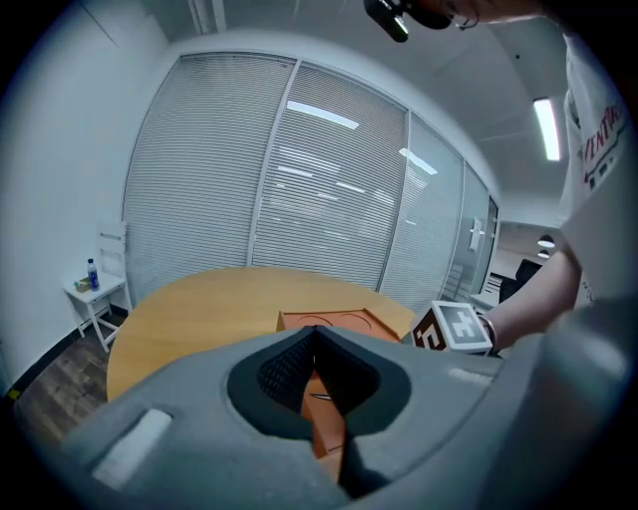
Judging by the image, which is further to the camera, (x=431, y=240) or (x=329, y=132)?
(x=431, y=240)

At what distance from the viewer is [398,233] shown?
1.26m

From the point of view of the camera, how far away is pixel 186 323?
0.28 metres

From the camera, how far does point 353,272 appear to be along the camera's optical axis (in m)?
1.21

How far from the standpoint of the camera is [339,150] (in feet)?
3.20

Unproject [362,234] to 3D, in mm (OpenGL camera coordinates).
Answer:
(352, 139, -1158)

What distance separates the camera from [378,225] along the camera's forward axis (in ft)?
3.88

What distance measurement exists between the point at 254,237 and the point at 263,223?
10.9cm

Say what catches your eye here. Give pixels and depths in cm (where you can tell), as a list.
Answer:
- box (328, 322): 32.6 cm
- glass wall (298, 179)

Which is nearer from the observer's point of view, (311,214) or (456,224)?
(311,214)

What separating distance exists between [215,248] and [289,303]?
0.72 meters

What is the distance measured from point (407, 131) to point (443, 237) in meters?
1.22

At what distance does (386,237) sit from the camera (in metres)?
1.23

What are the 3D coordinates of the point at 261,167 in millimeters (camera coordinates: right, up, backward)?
(-365, 550, -872)

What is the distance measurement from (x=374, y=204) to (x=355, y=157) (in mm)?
394

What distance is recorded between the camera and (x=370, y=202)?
44.16 inches

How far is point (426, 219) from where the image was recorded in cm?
132.8

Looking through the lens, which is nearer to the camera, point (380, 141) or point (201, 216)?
point (201, 216)
